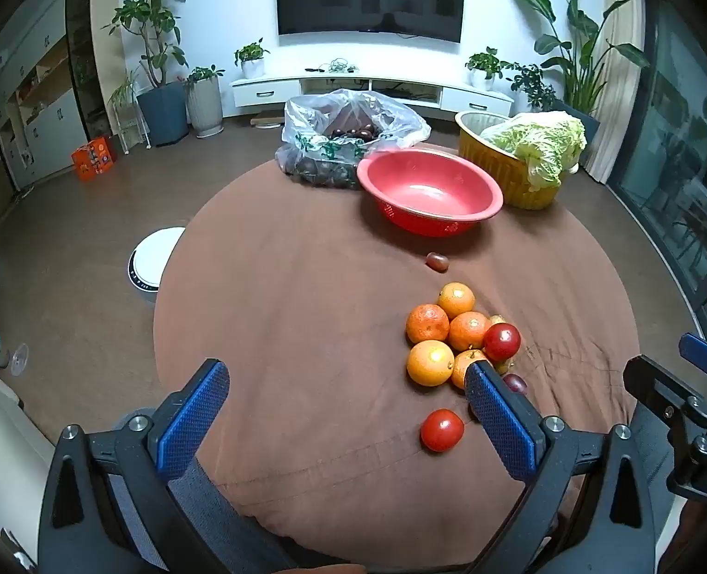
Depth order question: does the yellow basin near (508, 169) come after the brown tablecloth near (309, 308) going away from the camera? Yes.
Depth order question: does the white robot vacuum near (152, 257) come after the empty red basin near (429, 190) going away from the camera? Yes.
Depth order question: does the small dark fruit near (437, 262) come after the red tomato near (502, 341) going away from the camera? Yes.
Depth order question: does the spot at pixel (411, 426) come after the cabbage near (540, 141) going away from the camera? No.
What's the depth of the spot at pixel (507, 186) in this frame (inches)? I'd estimate 15.7 in.
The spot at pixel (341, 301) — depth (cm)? Estimated at 28.6 cm.
